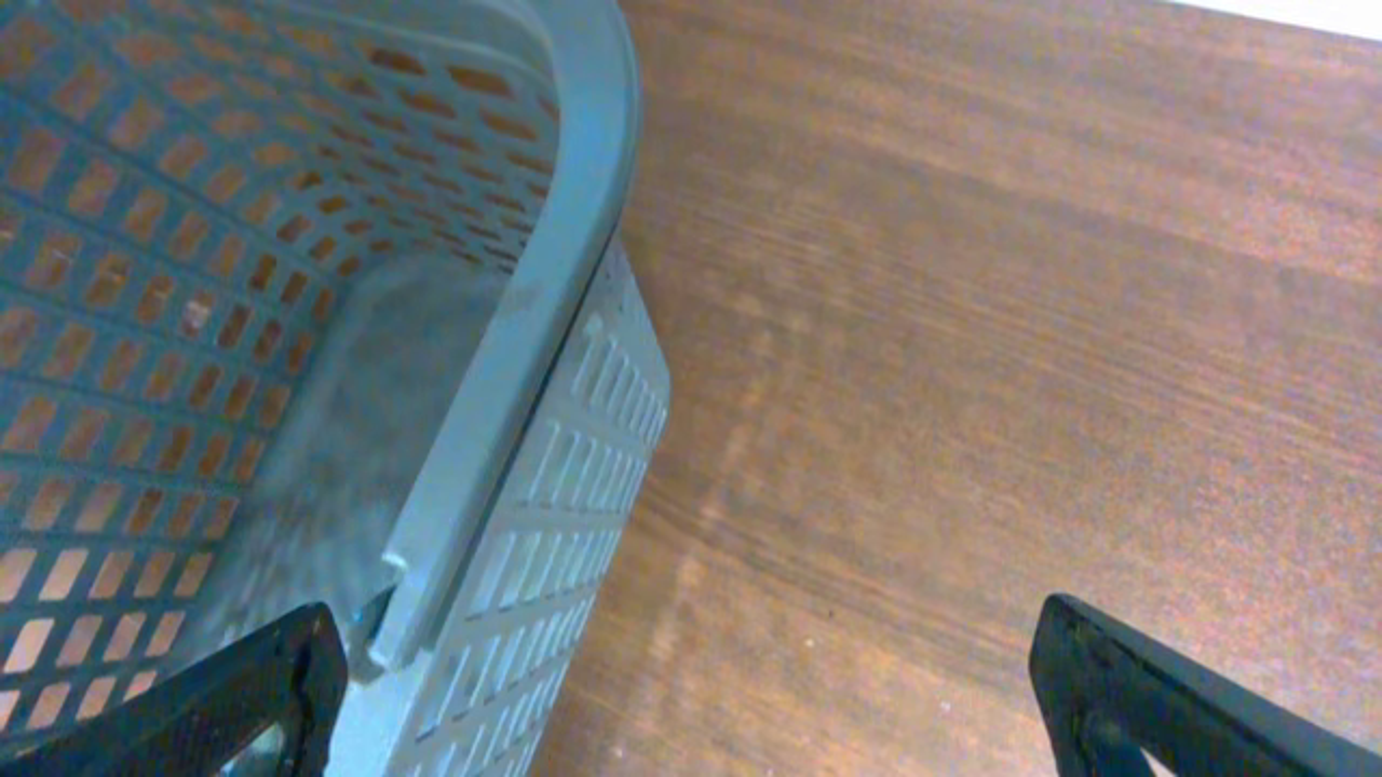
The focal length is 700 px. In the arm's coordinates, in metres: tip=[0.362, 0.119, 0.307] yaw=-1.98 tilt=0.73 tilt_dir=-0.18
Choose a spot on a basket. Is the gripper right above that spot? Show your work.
Basket: pixel (333, 370)
Spot straight below the gripper: (799, 587)
Offset right in the image ≈ -0.286 m
Offset up in the image ≈ 0.129 m
Image right, in the arm's axes = (cos(yaw), sin(yaw)) = (cos(-1.98), sin(-1.98)) = (-0.398, -0.917)
Image up, in the arm's axes = (-sin(yaw), cos(yaw)) = (0.917, -0.398)
Move = offset right · image right + offset up · image up = -0.286 · (-0.398, -0.917) + 0.129 · (0.917, -0.398) = (0.232, 0.211) m
Goal = tip + move = (0.362, 0.119) + (0.232, 0.211) = (0.594, 0.330) m
Distance to move = √(0.232² + 0.211²) = 0.314 m
Lined up (within 0.02 m)? 0.314 ≥ 0.02, so no
